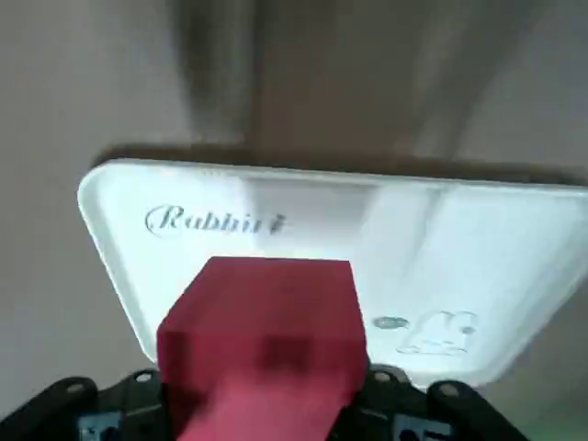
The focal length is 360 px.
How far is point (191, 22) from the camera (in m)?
0.147
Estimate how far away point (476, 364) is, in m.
0.313
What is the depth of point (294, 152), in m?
0.184
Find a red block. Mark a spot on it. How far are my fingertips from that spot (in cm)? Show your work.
Where the fingertips would meet: at (276, 341), depth ≈ 15.6 cm
Red block: at (262, 356), depth ≈ 12.0 cm
Ahead = object depth - fingertip depth = 12.0 - 15.6 = -3.6 cm
Right of the fingertips ≈ -0.3 cm
Down from the fingertips ≈ -0.7 cm
Distance = sqrt(ahead^2 + right^2 + down^2) = sqrt((-3.6)^2 + (-0.3)^2 + (-0.7)^2) = 3.7 cm
